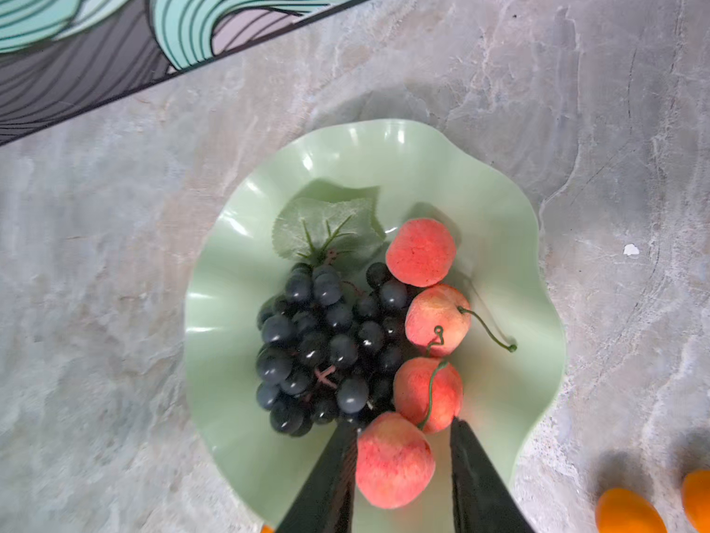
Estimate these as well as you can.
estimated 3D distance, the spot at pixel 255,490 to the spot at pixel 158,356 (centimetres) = 17.6
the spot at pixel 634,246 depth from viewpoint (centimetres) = 18.0
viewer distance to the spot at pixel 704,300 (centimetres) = 16.2
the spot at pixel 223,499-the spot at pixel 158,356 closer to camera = spot at pixel 223,499
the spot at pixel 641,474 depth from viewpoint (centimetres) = 16.5
